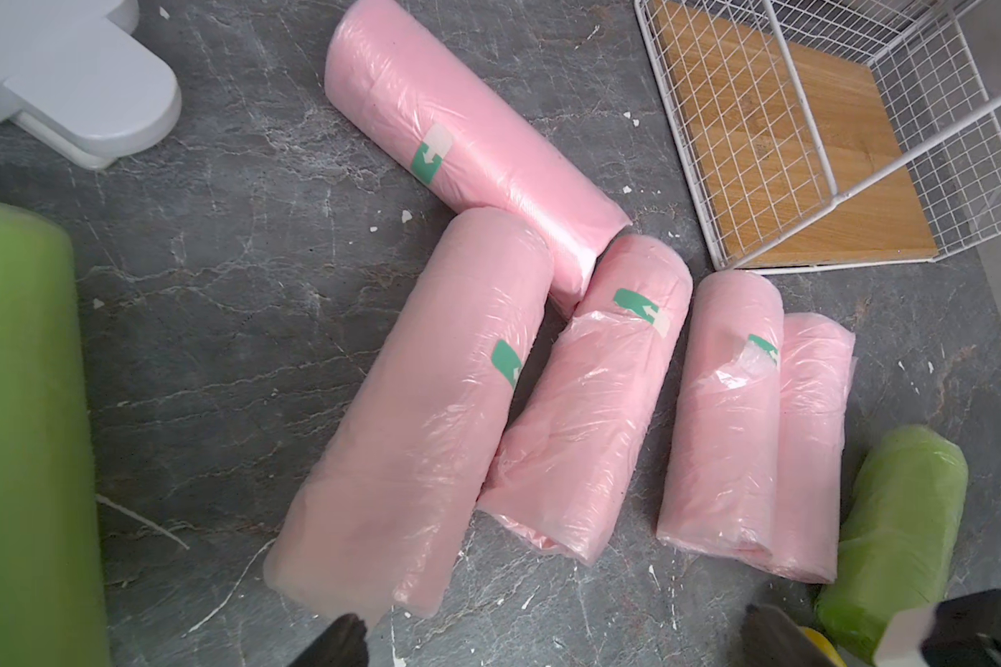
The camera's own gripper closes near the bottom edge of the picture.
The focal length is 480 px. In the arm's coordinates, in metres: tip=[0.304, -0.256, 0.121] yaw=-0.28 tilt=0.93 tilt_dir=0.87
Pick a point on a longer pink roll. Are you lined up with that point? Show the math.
Longer pink roll: pixel (571, 445)
Where the gripper would land if lowered vertically: (427, 604)
Offset right in the image ~ 0.037 m
Offset up in the image ~ 0.052 m
Image right, in the arm's axes = (cos(yaw), sin(yaw)) = (cos(-0.28), sin(-0.28)) = (0.961, -0.276)
Image up, in the arm's axes = (-sin(yaw), cos(yaw)) = (0.276, 0.961)
Move = offset right * image right + offset up * image up = 0.037 * (0.961, -0.276) + 0.052 * (0.276, 0.961) = (0.050, 0.040) m
Target = tip + move = (0.304, -0.256) + (0.050, 0.040) = (0.354, -0.216) m
Length of the move = sqrt(0.050**2 + 0.040**2) = 0.064 m
Lined up (within 0.02 m)? 0.064 >= 0.02, so no
